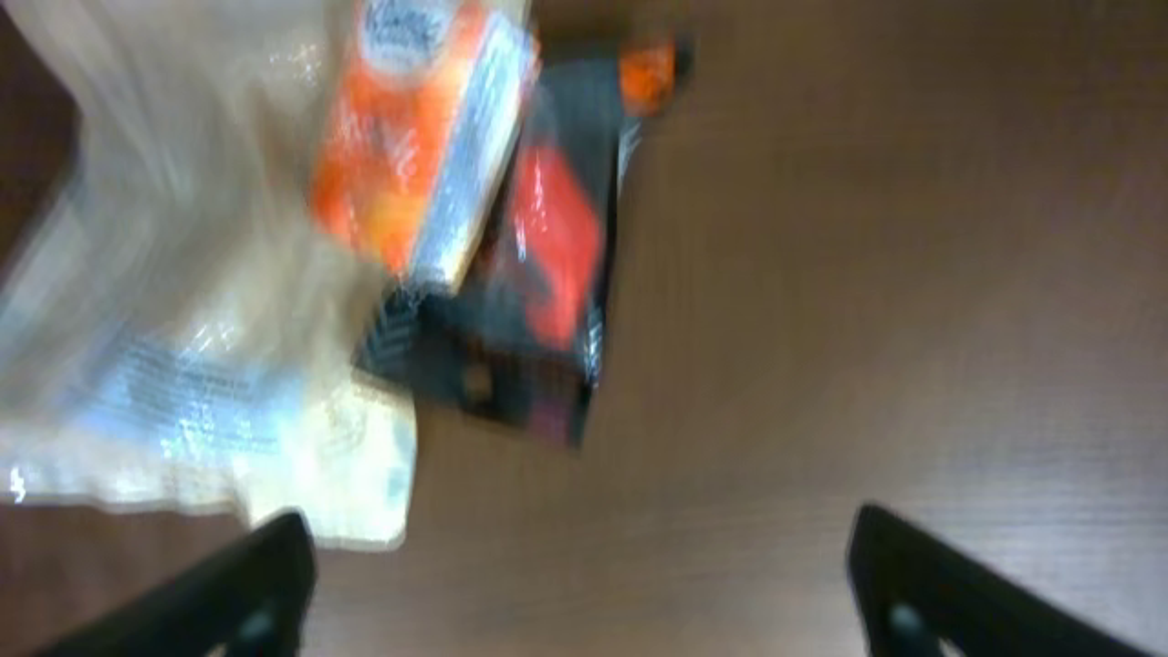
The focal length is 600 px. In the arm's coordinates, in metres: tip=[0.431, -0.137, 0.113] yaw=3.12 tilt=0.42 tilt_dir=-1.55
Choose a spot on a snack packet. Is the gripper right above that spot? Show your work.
Snack packet: at (440, 66)
Going straight down, the gripper lands at: (589, 413)
Gap right in the image ≈ -0.039 m
Gap up in the image ≈ 0.101 m
Image right, in the arm's axes = (cos(yaw), sin(yaw)) = (cos(3.12), sin(3.12)) = (-1.000, 0.022)
Image up, in the arm's axes = (-sin(yaw), cos(yaw)) = (-0.022, -1.000)
Move = gap right × image right + gap up × image up = -0.039 × (-1.000, 0.022) + 0.101 × (-0.022, -1.000) = (0.037, -0.102) m
Goal = tip + move = (0.431, -0.137) + (0.037, -0.102) = (0.468, -0.239) m
Distance to move = √(0.037² + (-0.102)²) = 0.109 m
Lined up (within 0.02 m)? 0.109 ≥ 0.02, so no
